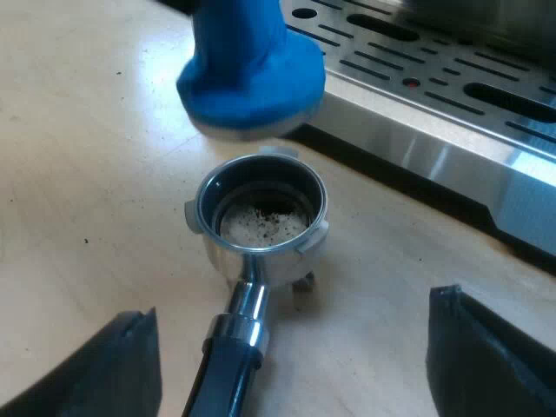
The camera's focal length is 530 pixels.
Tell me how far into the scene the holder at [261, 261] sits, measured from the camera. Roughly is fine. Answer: 22cm.
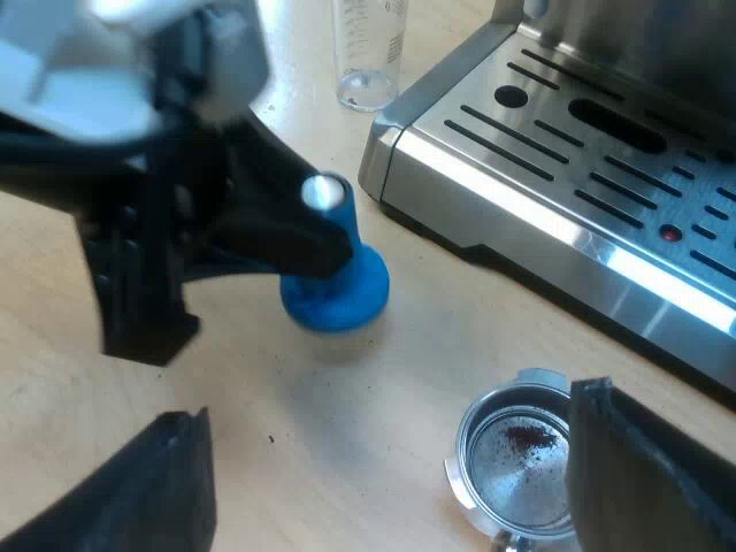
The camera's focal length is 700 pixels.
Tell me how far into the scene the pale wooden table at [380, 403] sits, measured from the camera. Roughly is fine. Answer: 34cm.
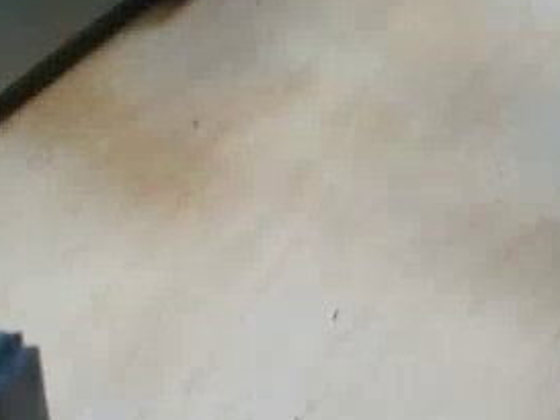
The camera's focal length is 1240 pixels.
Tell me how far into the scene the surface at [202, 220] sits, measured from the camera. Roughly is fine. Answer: 34cm.
